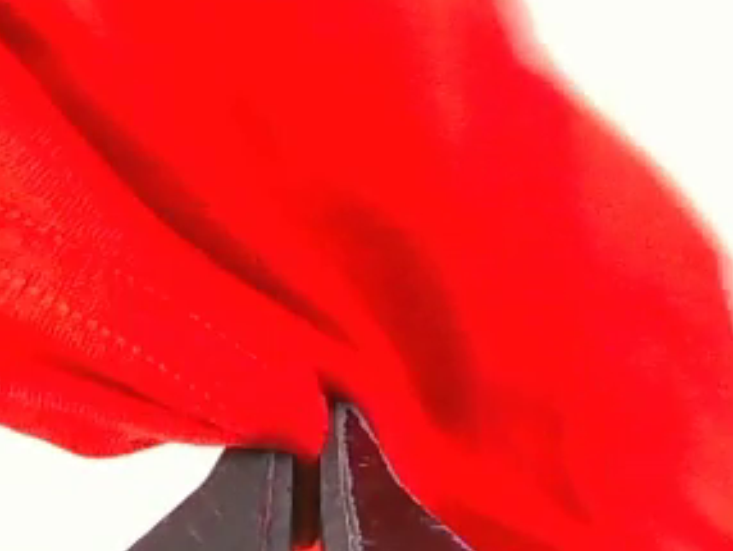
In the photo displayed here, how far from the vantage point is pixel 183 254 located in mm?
155

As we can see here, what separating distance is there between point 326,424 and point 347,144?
0.175 feet

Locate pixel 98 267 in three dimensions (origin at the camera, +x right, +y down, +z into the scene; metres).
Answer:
(-0.040, -0.001, 0.150)

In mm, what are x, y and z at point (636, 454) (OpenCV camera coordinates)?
(51, 34, 191)

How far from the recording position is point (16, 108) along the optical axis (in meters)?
0.15

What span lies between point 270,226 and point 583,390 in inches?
2.61

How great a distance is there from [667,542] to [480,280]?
6.6 cm

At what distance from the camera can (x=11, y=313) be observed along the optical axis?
15.0cm

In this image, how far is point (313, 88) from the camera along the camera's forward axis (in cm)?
16.5

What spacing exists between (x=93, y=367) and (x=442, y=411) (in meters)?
0.06

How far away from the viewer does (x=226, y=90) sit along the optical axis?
0.535 ft

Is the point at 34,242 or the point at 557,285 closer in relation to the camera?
the point at 34,242

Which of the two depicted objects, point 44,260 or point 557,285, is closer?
point 44,260

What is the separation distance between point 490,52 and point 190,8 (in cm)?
5.0

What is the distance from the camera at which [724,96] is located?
177mm

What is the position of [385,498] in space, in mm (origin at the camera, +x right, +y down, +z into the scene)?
(2, 23, 103)

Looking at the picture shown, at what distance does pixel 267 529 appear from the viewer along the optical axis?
0.10 m

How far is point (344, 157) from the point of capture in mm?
167

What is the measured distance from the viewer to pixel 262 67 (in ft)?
0.54

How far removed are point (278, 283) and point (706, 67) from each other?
8.2 centimetres
